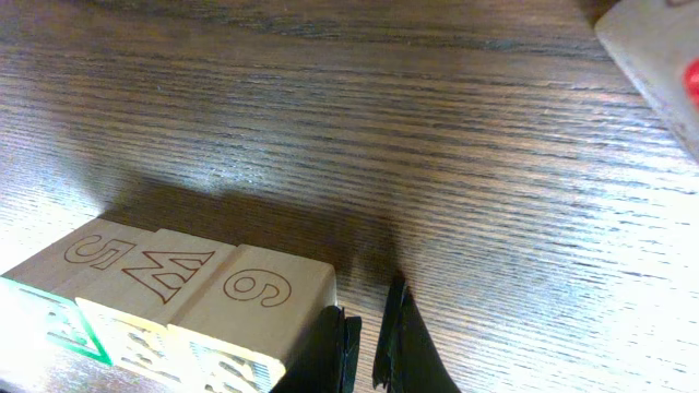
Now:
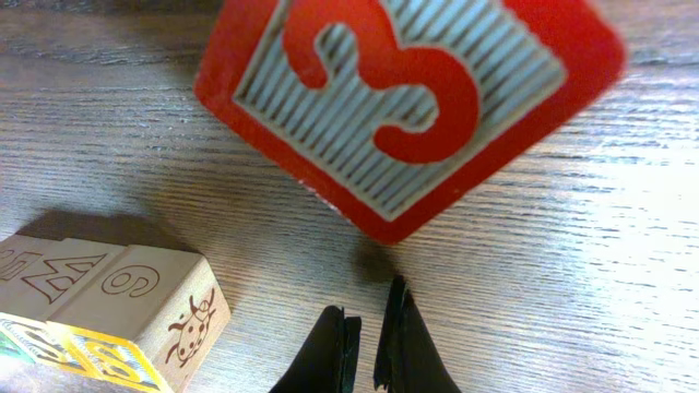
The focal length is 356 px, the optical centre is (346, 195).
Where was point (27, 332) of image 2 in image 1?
[129, 333]
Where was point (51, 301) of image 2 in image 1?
[165, 301]
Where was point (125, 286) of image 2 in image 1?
[252, 292]
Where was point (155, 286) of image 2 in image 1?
[289, 297]
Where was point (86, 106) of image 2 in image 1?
[259, 84]
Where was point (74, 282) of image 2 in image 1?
[186, 280]
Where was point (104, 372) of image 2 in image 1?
[207, 387]
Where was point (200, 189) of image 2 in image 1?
[366, 192]
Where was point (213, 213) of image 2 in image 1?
[370, 220]
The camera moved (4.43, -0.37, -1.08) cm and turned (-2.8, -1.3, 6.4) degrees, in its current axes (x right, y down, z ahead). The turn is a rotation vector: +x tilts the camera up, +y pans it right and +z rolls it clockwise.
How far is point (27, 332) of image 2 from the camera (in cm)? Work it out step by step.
Match in image 1: (129, 333)
Lens distortion: small
With the camera's turn undone = (129, 333) rotated by (2.8, 1.3, -6.4) degrees = (159, 334)
Shift in x = 159 - 27 = 132 px
Pixels from centre = 159 - 346 = -187 px
Depth = (focal length * move right - pixels from centre * move ahead) / shift = (356 * 4.43 - (-187) * (-1.08)) / 132 = (1577.08 - 201.96) / 132 = 1375.12 / 132 = 10.4 cm
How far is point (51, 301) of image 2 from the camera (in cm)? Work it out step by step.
Match in image 1: (165, 301)
Lens distortion: small
With the camera's turn undone = (165, 301) rotated by (2.8, 1.3, -6.4) degrees = (189, 300)
Shift in x = 189 - 51 = 138 px
Pixels from centre = 189 - 346 = -157 px
Depth = (focal length * move right - pixels from centre * move ahead) / shift = (356 * 4.43 - (-157) * (-1.08)) / 138 = (1577.08 - 169.56) / 138 = 1407.52 / 138 = 10.2 cm
